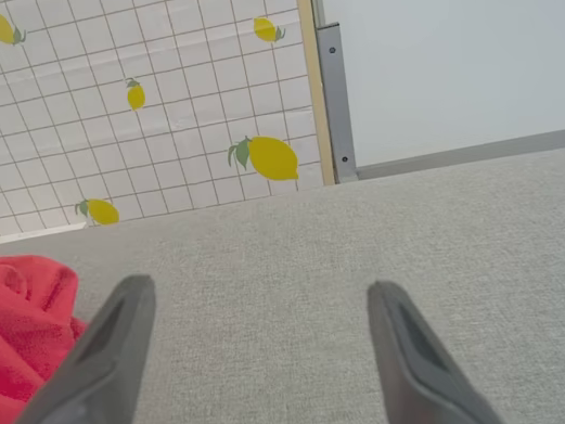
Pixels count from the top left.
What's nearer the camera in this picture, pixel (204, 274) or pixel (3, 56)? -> pixel (204, 274)
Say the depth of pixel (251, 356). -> 0.264 m
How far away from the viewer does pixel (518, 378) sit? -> 0.229 m
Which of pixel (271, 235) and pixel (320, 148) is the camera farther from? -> pixel (320, 148)
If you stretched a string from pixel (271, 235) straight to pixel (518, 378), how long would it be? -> 0.191 m
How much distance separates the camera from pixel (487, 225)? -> 0.344 m
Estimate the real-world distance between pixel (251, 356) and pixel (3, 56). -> 0.815 m
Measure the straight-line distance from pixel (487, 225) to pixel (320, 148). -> 0.614 m
